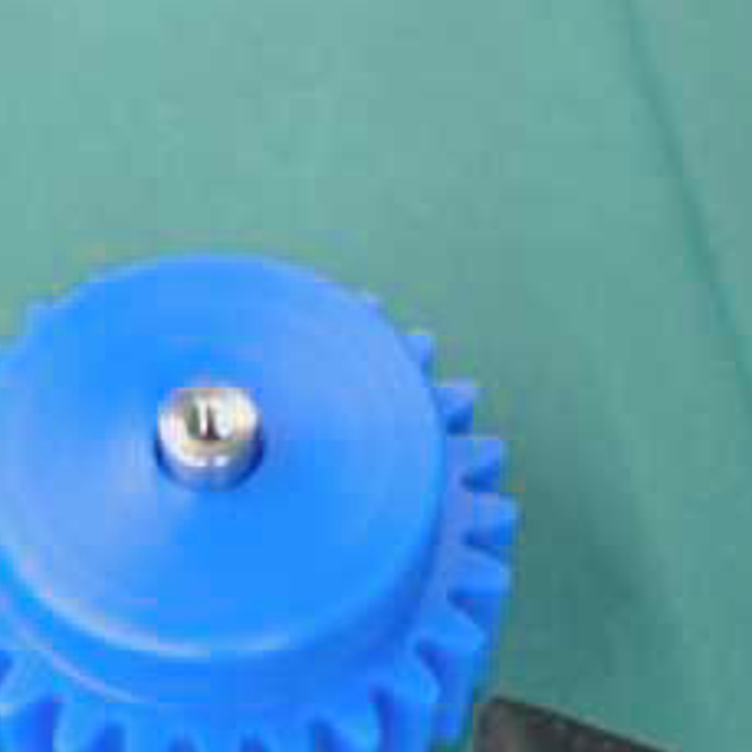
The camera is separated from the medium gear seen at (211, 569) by 25.7 centimeters.
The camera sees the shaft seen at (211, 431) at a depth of 26.0 centimeters.
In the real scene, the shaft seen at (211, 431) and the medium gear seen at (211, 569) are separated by 1.7 centimeters, point to point.
